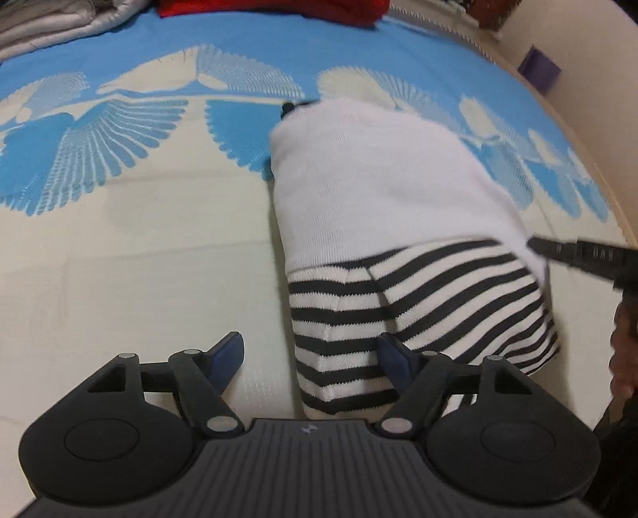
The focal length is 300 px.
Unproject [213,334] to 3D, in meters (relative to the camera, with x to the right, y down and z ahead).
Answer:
(-0.067, 0.046, 0.190)

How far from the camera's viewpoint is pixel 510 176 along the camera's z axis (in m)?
0.407

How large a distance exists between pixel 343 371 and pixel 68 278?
21.3 cm

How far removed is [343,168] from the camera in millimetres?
182

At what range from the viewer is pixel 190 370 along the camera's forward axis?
85 mm

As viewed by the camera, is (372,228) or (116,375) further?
(372,228)

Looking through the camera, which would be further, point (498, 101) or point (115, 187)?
point (498, 101)

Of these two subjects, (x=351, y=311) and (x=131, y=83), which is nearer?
(x=351, y=311)

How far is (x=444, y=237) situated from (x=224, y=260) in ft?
0.515

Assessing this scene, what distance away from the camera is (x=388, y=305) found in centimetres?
15.6

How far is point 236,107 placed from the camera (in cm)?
30.4

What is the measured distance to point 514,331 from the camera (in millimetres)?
168

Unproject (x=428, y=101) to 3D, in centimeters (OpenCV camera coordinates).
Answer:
(20.8, -29.9, 44.7)

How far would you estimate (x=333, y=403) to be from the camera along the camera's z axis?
139 mm

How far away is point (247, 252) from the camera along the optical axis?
226 millimetres

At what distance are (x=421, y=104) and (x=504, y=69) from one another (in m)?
1.060

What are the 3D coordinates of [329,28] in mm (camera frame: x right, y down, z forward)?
(39, -552, 524)

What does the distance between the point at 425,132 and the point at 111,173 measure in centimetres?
28.2

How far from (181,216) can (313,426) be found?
21.0 cm

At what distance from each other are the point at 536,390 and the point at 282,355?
162mm

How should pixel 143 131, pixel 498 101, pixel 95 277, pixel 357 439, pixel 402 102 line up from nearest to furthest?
1. pixel 357 439
2. pixel 95 277
3. pixel 143 131
4. pixel 402 102
5. pixel 498 101

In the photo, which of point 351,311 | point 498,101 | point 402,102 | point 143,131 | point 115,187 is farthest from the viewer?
point 498,101

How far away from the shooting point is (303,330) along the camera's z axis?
160mm
